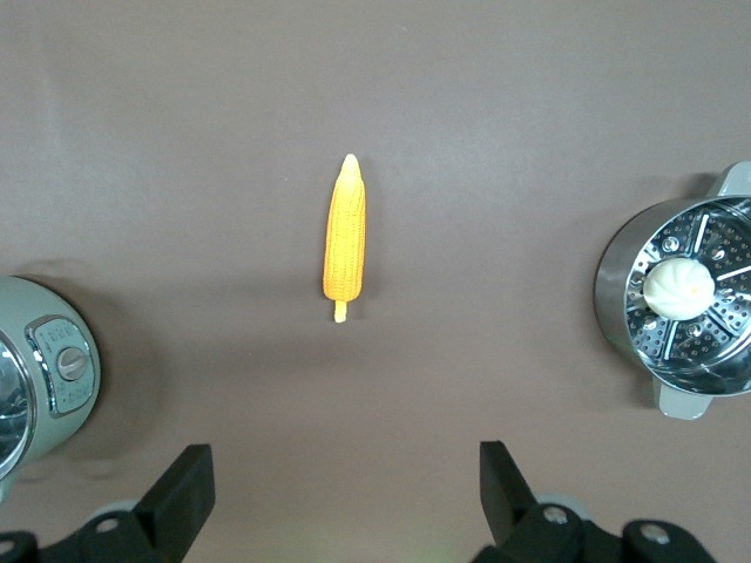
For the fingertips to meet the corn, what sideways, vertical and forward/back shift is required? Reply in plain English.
The gripper-frame move from the fingertips to the corn is 1.0 inches left, 2.9 inches up and 15.6 inches forward.
